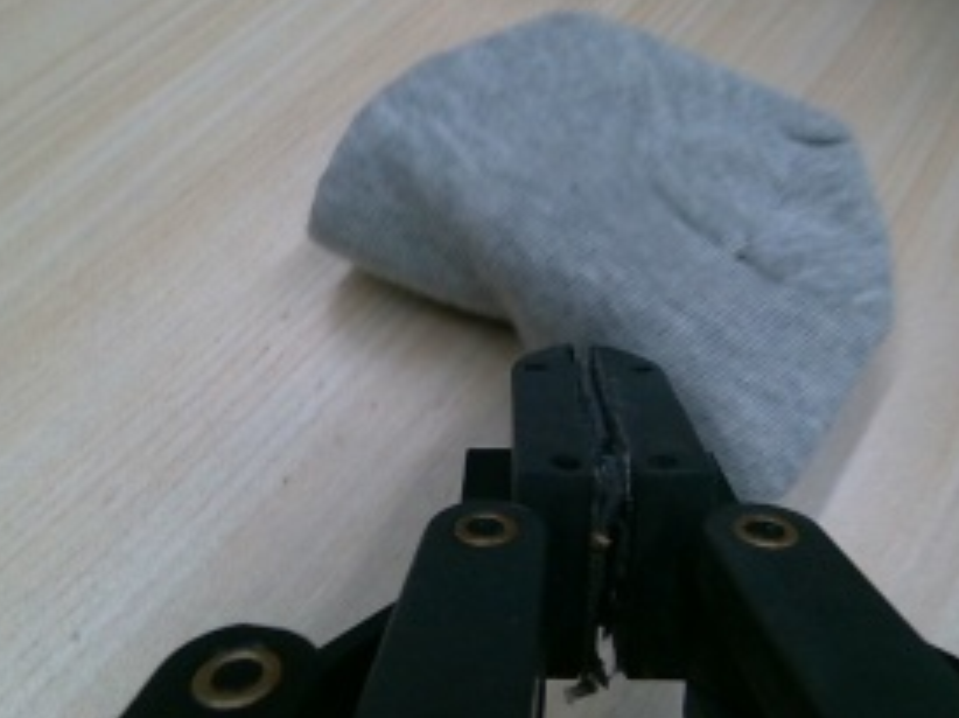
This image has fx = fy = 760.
How wide is the grey sock at (575,183), so I know how far to open the claw? (Unit: centimeters) No need to be exact. Format: JSON
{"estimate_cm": 7}

The grey sock at (575,183) — depth? (Unit: centimeters) No need to be exact. Format: JSON
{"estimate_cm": 12}

